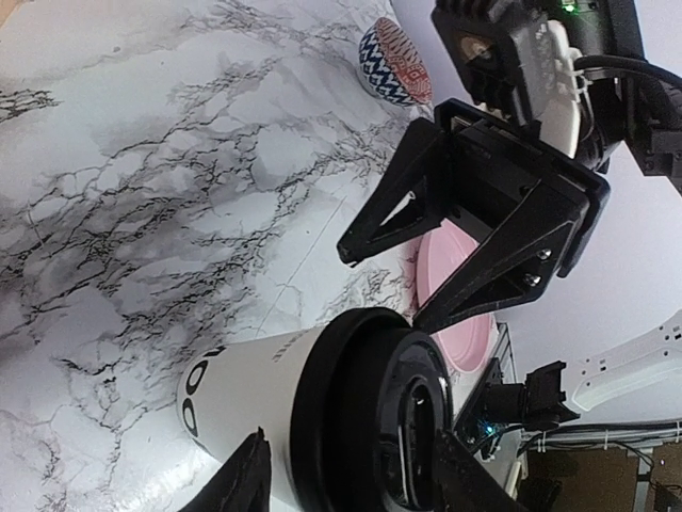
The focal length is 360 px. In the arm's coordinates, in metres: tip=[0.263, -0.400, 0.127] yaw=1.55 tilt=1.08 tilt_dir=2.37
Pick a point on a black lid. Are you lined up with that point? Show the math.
Black lid: at (373, 404)
Where the gripper would land, going straight down: (345, 449)
Error right in the image ≈ 0.006 m
Error up in the image ≈ 0.014 m
Image right, in the arm's axes = (cos(yaw), sin(yaw)) = (cos(1.55), sin(1.55)) = (0.021, 1.000)
Image up, in the arm's axes = (-sin(yaw), cos(yaw)) = (-1.000, 0.021)
Move = error right · image right + error up · image up = 0.006 · (0.021, 1.000) + 0.014 · (-1.000, 0.021) = (-0.014, 0.006) m
Goal = tip + move = (0.263, -0.400) + (-0.014, 0.006) = (0.249, -0.394) m
Distance to move = √((-0.014)² + 0.006²) = 0.015 m
Lined up (within 0.02 m)? 0.015 < 0.02, so yes
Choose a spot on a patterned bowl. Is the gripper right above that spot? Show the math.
Patterned bowl: at (391, 72)
Where the gripper would land, going straight down: (345, 449)
Error right in the image ≈ 0.159 m
Error up in the image ≈ 0.304 m
Image right, in the arm's axes = (cos(yaw), sin(yaw)) = (cos(1.55), sin(1.55)) = (0.021, 1.000)
Image up, in the arm's axes = (-sin(yaw), cos(yaw)) = (-1.000, 0.021)
Move = error right · image right + error up · image up = 0.159 · (0.021, 1.000) + 0.304 · (-1.000, 0.021) = (-0.301, 0.165) m
Goal = tip + move = (0.263, -0.400) + (-0.301, 0.165) = (-0.038, -0.235) m
Distance to move = √((-0.301)² + 0.165²) = 0.343 m
Lined up (within 0.02 m)? 0.343 ≥ 0.02, so no
